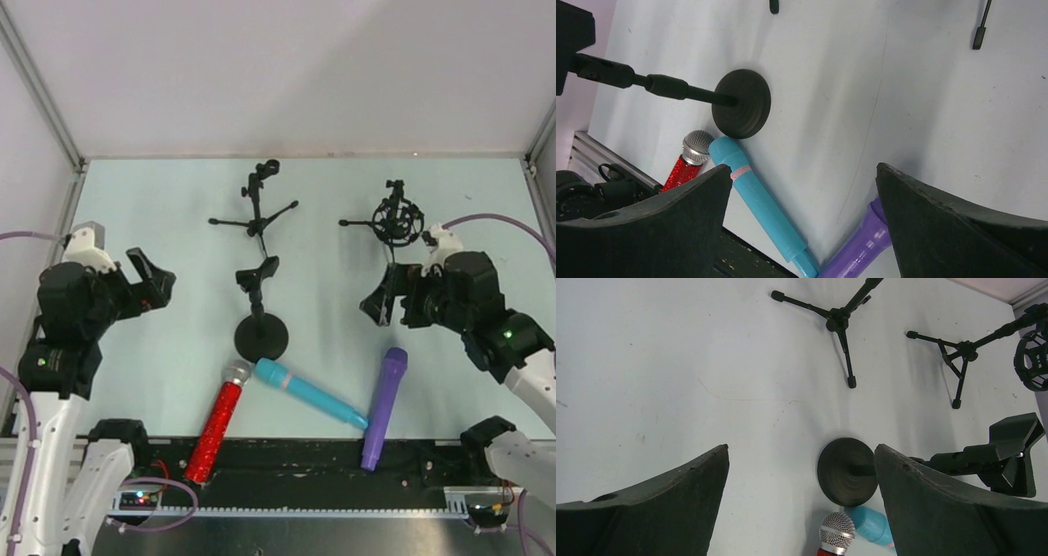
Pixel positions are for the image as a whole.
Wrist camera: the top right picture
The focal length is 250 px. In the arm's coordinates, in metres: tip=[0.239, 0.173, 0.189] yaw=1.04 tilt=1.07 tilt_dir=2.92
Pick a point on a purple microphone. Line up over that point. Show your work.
Purple microphone: at (858, 249)
Going straight down, the gripper lands at: (872, 167)
Offset right in the image ≈ -0.010 m
Offset up in the image ≈ -0.089 m
Image right, in the arm's axes = (cos(yaw), sin(yaw)) = (cos(1.04), sin(1.04)) = (0.506, 0.862)
Image up, in the arm's axes = (-sin(yaw), cos(yaw)) = (-0.862, 0.506)
Move = offset right * image right + offset up * image up = -0.010 * (0.506, 0.862) + (-0.089) * (-0.862, 0.506) = (0.072, -0.054) m
New position = tip + move = (0.239, 0.173) + (0.072, -0.054) = (0.311, 0.119) m
Length of the move = sqrt(0.072^2 + (-0.054)^2) = 0.090 m
Lined up to begin with (within 0.02 m)? 0.090 >= 0.02, so no
